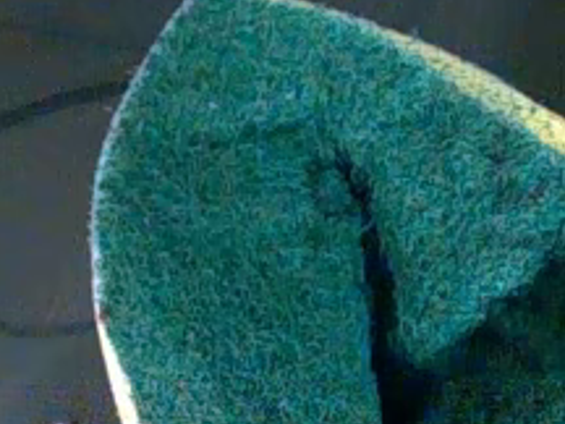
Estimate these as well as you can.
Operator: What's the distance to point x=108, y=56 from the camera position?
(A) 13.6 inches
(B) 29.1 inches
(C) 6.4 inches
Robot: (C)
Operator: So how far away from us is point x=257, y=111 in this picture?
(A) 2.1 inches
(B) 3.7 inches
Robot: (B)
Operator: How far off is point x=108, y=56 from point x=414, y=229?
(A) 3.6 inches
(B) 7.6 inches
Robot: (A)
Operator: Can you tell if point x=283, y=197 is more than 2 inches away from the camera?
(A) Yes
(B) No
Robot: (A)
